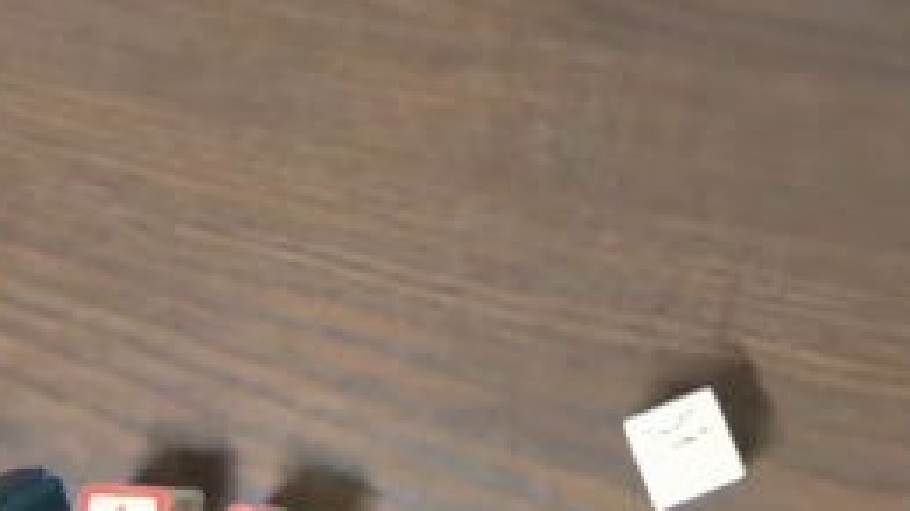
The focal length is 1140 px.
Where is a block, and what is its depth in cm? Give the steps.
Pixel: (680, 439)
Edges: (637, 468), (728, 431)
Apparent size = √((728 - 637)² + (468 - 431)²) = 98 px
Physical size ≈ 3.1 cm
Depth = focal length · physical size / apparent size = 1140 · 3.1 / 98 = 36.1 cm
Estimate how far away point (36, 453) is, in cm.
40.6
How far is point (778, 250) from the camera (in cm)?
41.1
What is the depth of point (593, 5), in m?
0.446
